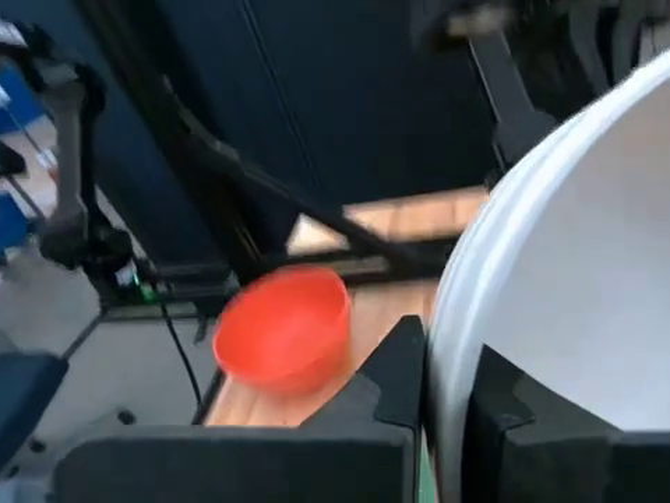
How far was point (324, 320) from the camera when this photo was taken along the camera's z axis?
1.708 feet

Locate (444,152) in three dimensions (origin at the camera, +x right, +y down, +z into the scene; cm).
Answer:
(31.8, -28.4, 128.4)

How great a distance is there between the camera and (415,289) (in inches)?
21.72

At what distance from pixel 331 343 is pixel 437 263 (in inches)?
6.93

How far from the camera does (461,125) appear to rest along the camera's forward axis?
121.5 centimetres

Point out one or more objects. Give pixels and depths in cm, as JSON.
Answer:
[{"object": "bowl", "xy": [658, 252], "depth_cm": 11.8}]

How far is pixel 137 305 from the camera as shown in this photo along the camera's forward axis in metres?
0.721

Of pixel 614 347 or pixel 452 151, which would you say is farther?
pixel 452 151

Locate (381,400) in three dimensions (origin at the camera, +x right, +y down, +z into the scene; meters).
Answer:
(0.007, 0.021, 0.063)

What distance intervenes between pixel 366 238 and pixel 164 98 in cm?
25.7

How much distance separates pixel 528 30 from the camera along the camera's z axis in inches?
10.24

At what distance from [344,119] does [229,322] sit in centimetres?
95.9

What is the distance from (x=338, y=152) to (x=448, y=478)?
1.379 meters

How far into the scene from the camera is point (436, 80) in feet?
3.841

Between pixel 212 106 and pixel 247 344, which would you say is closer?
pixel 247 344

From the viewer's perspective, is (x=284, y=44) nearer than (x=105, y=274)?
No

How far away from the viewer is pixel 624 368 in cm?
12.2

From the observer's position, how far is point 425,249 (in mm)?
562
